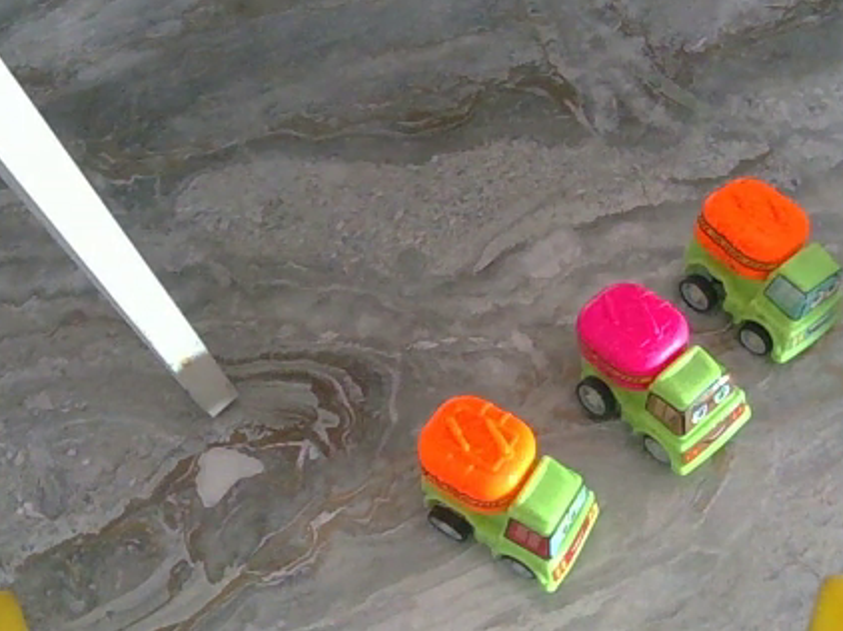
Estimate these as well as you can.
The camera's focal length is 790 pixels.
In a horizontally flipped copy of this image, which side of the orange-topped green truck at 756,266 would the orange-topped car at 498,492 be on, right or left?
A. right
B. left
Answer: A
Gust hitting the orange-topped green truck on its centre-facing side: would it move left or right in the photo?
A. left
B. right
Answer: B
If y coordinates were measured upward from the bottom edge of the photo, which of the orange-topped green truck or the magenta-topped car at 650,380 would have the smaller y?
A. the orange-topped green truck
B. the magenta-topped car
Answer: B
Which way in the image would the orange-topped car at 498,492 need to slide to cover the magenta-topped car at 650,380, right or left?
A. left
B. right
Answer: B
Sweeping upward from the bottom border of the picture, would the orange-topped green truck be reached before the magenta-topped car at 650,380?
A. no
B. yes
Answer: A
